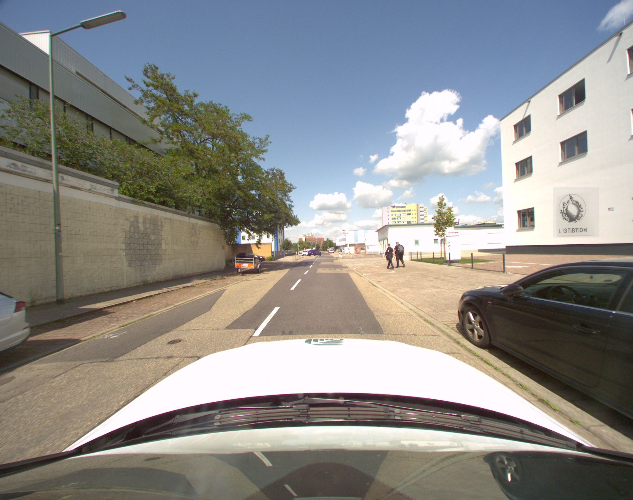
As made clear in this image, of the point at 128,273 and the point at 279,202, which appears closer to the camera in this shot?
the point at 128,273

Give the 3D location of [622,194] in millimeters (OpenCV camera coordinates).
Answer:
(18336, -3211, 14378)

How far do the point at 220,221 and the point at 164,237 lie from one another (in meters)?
8.56

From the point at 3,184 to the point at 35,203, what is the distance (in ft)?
2.63

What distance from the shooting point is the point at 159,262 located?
1231 centimetres

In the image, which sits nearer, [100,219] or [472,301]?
[472,301]

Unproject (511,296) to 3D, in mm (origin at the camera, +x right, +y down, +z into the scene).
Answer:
(2378, 590, 2955)

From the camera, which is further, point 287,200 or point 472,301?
point 287,200

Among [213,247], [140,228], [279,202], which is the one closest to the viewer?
[140,228]

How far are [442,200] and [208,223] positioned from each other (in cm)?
1910

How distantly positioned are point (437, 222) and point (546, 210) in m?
8.52

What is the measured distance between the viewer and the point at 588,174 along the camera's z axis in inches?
640

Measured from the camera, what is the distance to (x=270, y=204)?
18927 millimetres

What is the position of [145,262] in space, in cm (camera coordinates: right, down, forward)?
(-845, 64, 1141)

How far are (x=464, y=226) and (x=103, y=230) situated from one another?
37559 millimetres

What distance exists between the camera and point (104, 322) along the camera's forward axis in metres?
5.97

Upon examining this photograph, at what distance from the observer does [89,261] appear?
8756 mm

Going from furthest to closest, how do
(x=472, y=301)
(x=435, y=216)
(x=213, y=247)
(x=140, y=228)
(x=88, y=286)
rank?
(x=435, y=216) → (x=213, y=247) → (x=140, y=228) → (x=88, y=286) → (x=472, y=301)

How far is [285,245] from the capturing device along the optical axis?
252 ft

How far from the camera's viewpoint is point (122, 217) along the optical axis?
10230 millimetres

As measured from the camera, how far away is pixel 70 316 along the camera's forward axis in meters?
6.29

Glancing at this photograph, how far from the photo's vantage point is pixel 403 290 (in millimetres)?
8539

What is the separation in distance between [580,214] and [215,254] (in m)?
31.1
